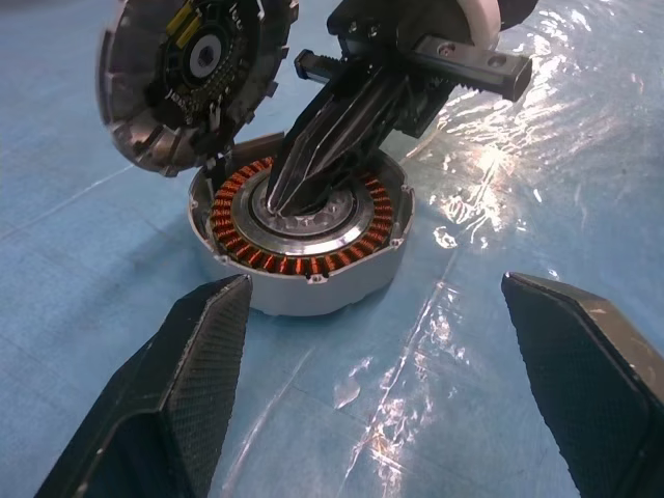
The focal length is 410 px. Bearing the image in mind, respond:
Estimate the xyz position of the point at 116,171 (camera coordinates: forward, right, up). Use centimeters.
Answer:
(22.5, -12.1, 4.4)

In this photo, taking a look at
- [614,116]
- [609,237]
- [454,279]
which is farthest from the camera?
[614,116]

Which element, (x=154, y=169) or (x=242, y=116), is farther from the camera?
(x=242, y=116)

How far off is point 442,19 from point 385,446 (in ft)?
0.496

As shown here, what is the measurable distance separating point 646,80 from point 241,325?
41.2cm

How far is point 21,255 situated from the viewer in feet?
0.599

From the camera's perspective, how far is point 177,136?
139 mm

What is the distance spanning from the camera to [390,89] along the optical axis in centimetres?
15.6

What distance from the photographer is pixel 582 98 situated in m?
0.314

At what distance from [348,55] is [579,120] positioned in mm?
211

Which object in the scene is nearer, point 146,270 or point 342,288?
point 342,288

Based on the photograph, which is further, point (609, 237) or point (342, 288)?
point (609, 237)

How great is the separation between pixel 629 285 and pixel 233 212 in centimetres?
18.1

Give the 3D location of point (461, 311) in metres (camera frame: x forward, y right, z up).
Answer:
(0.173, 0.054, -0.026)

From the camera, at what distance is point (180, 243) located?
191 millimetres

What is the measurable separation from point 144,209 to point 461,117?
0.691 feet

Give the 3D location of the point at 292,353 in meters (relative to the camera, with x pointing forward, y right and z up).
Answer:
(0.156, -0.016, -0.039)

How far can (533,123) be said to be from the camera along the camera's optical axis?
283 mm

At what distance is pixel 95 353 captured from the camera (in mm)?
152

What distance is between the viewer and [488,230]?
207 millimetres

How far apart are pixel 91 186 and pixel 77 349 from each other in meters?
0.101

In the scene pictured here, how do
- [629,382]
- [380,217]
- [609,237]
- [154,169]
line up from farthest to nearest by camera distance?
[609,237] → [380,217] → [154,169] → [629,382]

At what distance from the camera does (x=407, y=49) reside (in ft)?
0.479
